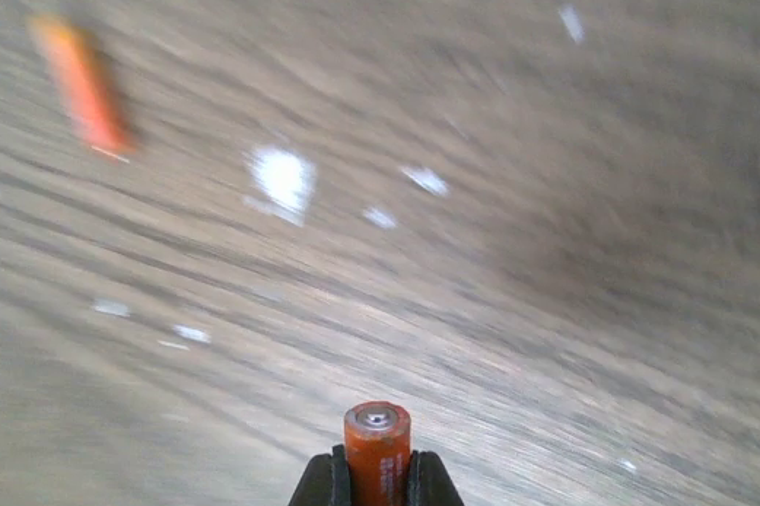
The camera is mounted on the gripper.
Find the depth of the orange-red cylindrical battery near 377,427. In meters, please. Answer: 0.085 m
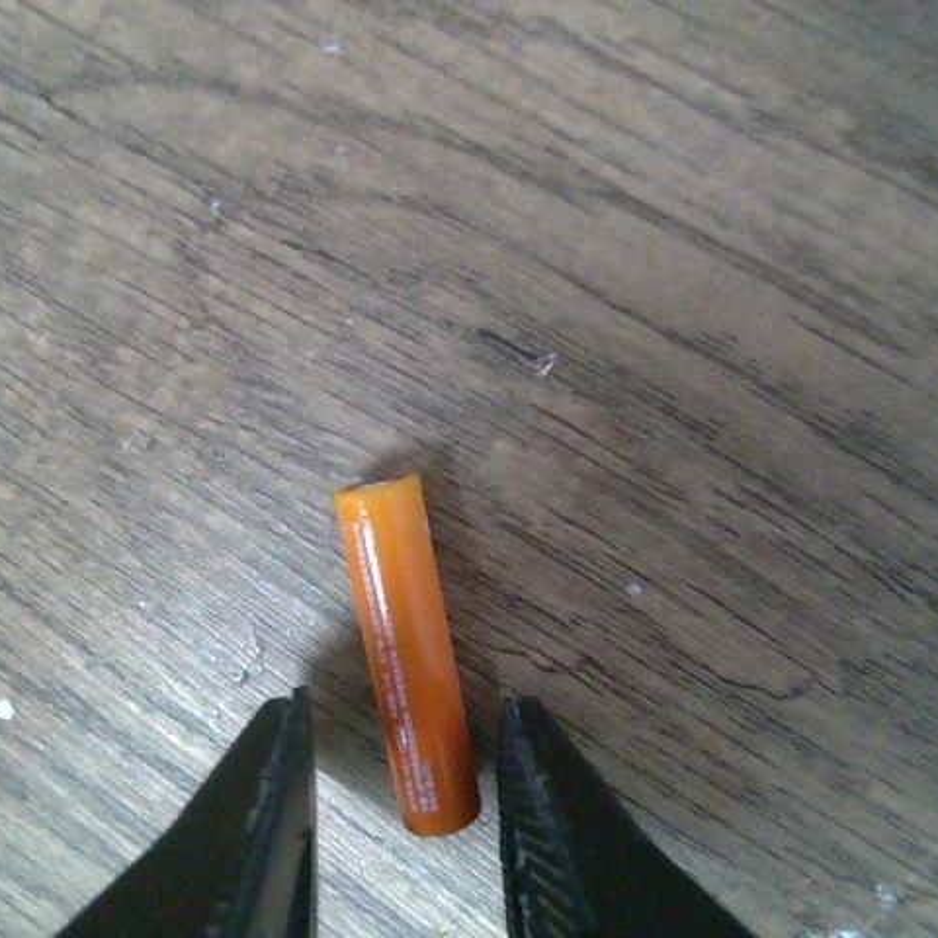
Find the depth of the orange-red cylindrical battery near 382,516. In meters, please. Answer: 0.087 m
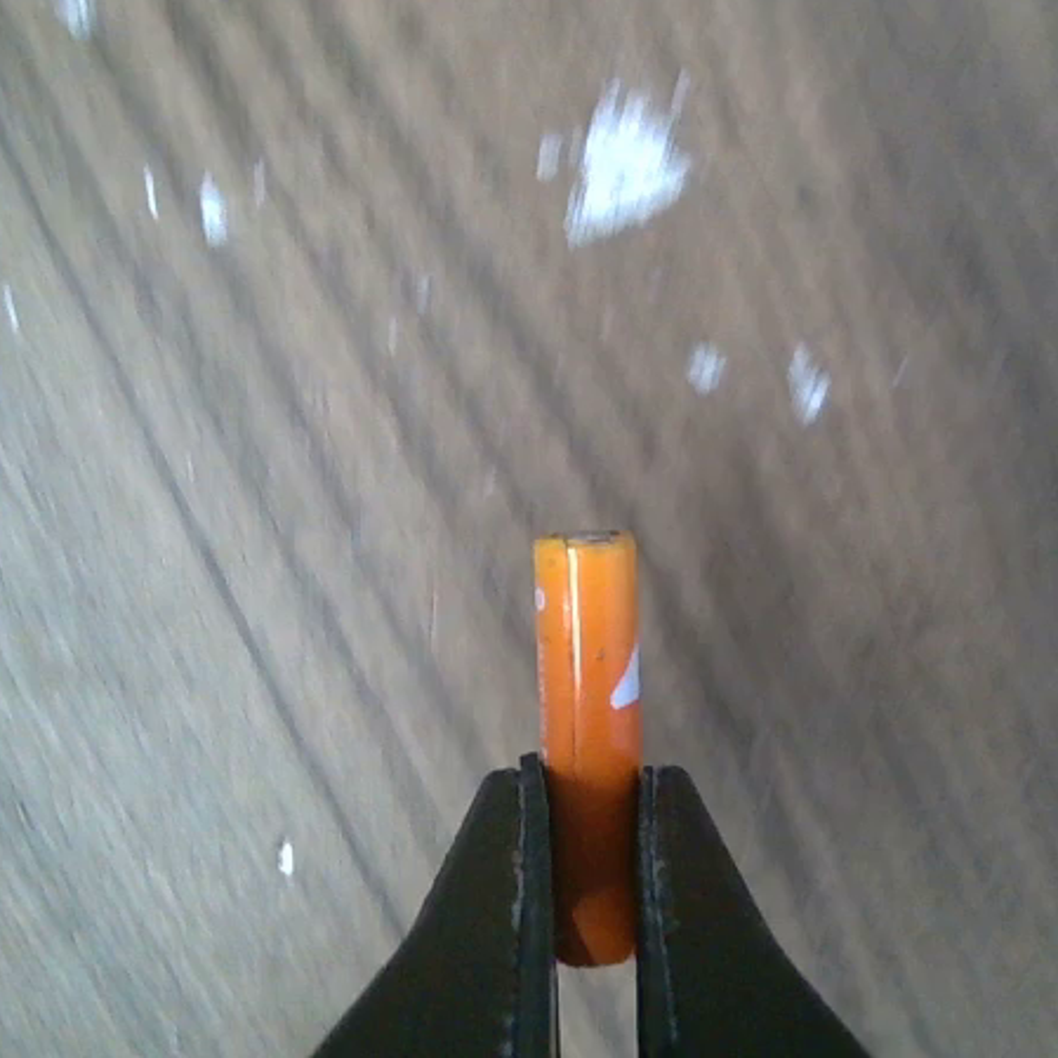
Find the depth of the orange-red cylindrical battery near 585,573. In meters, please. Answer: 0.086 m
